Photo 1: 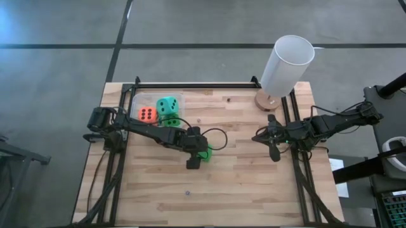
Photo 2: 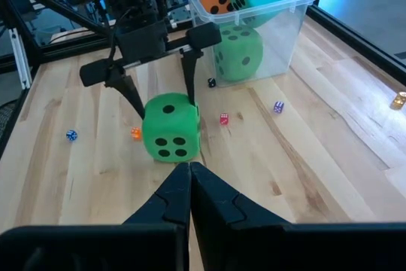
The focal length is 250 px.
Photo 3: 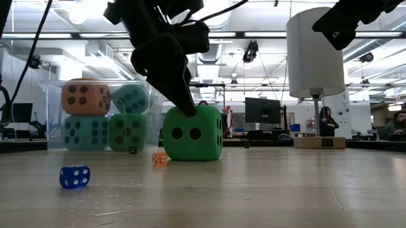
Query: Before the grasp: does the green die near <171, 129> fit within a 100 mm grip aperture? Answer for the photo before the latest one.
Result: Yes
